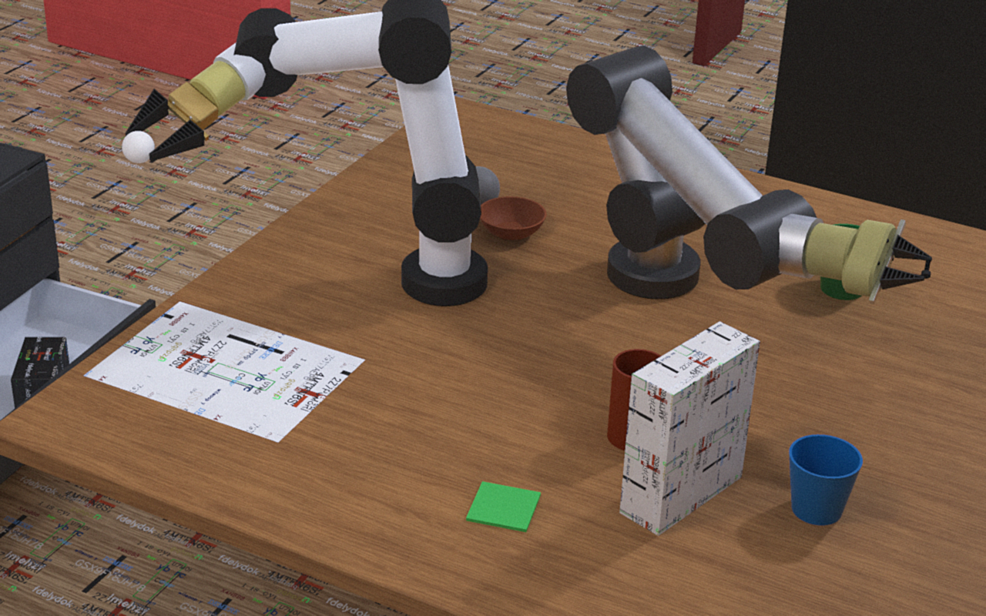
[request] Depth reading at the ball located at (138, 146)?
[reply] around 2.24 m
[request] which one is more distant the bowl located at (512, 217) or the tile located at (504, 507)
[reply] the bowl
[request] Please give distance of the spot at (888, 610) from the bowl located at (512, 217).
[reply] around 0.94 m
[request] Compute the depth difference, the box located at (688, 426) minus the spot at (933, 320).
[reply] around -0.47 m
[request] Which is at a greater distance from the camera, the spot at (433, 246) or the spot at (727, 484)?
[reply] the spot at (433, 246)
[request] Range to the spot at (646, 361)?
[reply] around 2.07 m
